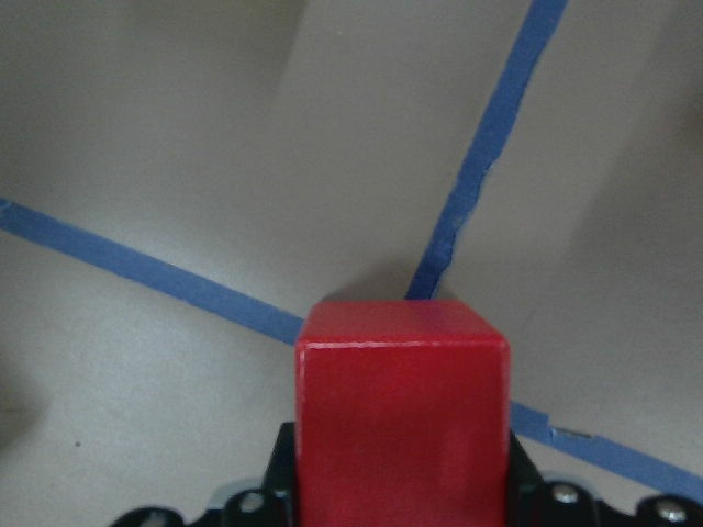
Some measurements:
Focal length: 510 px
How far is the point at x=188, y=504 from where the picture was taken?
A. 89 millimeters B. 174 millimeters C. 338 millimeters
B
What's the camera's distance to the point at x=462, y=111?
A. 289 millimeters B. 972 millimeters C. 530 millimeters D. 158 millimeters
D
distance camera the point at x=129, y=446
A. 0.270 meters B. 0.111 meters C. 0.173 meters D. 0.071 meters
C
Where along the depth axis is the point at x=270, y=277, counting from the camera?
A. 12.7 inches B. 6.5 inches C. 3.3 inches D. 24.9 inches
B
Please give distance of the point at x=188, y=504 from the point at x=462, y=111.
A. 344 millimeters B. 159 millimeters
B
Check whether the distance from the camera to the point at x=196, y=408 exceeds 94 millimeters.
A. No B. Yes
B
